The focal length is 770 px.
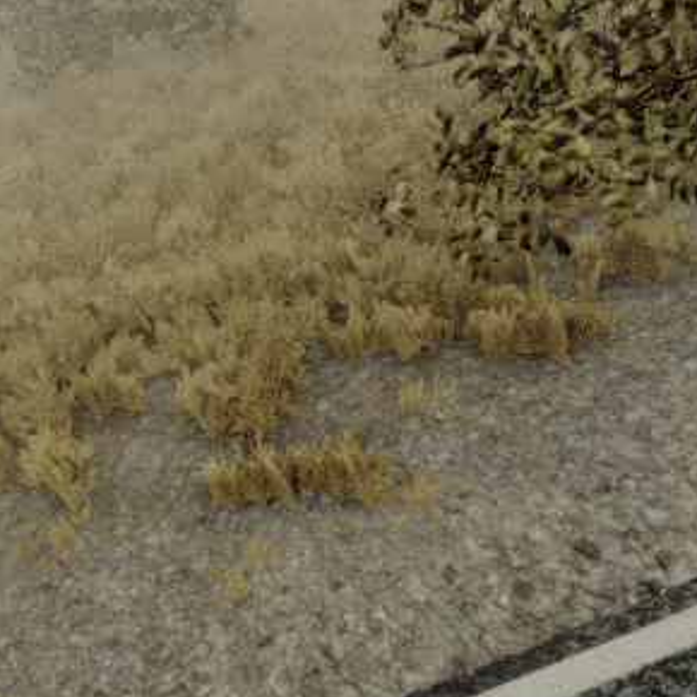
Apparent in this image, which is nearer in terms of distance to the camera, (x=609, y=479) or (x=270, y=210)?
(x=609, y=479)

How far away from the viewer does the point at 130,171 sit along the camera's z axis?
932cm

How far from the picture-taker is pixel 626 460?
14.9ft

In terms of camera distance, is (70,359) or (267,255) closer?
(70,359)

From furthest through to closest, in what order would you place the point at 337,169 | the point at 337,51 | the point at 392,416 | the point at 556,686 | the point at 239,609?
the point at 337,51, the point at 337,169, the point at 392,416, the point at 239,609, the point at 556,686

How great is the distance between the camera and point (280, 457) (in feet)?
14.6

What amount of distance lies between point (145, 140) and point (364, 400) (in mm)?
6106

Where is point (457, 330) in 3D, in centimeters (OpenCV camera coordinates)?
(72, -9, 574)

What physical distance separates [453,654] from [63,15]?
10.2 m

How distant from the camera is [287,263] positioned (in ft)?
21.1

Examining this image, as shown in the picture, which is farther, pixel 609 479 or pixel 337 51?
pixel 337 51

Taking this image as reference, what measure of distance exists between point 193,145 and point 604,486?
6.25 meters

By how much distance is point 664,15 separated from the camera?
12.3 ft

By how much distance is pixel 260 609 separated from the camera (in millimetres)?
3876

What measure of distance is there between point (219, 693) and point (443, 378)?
2.65 meters

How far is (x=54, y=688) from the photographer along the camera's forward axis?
3.55m

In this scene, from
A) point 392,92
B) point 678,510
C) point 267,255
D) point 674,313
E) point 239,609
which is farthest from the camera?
point 392,92

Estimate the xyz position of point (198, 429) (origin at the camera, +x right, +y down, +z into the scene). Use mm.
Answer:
(-1051, 562, 5189)

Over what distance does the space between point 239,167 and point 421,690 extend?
6527 millimetres

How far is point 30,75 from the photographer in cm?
1182

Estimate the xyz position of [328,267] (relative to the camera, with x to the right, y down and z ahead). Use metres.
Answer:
(-0.22, -0.63, 6.59)

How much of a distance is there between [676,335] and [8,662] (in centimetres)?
455

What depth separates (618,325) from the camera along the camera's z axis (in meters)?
5.60
